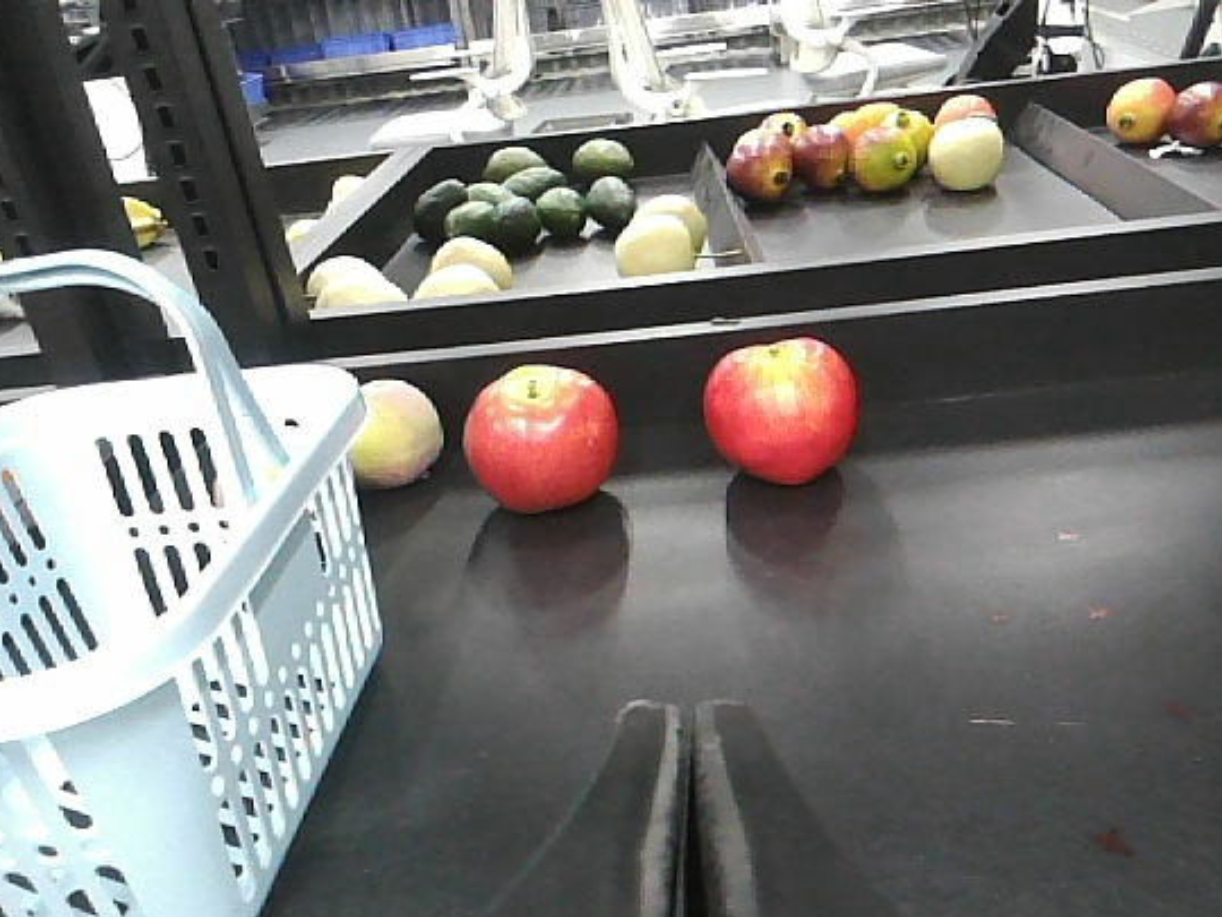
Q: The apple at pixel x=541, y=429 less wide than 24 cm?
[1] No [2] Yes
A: 2
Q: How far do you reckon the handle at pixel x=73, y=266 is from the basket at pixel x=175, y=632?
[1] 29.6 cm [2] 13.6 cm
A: 2
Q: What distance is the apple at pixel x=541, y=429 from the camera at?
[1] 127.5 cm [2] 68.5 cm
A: 2
